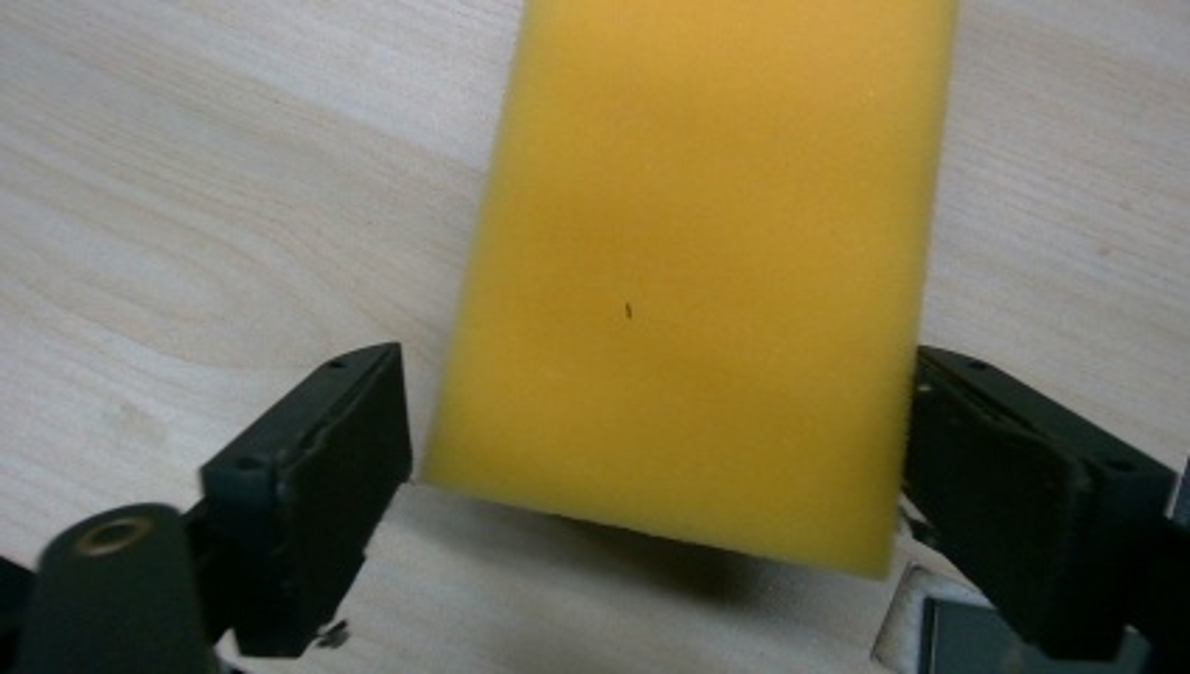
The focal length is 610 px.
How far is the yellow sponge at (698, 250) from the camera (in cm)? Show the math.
Actual size: about 6.8 cm
Endpoints: (483, 212), (919, 289)
Size in the image = sqrt((919 - 483)^2 + (289 - 212)^2) = 443 px
Distance = focal length * actual size / size in the image = 610 * 6.8 / 443 = 9.4 cm
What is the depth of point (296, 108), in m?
0.131
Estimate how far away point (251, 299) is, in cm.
12.5
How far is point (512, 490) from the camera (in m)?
0.089
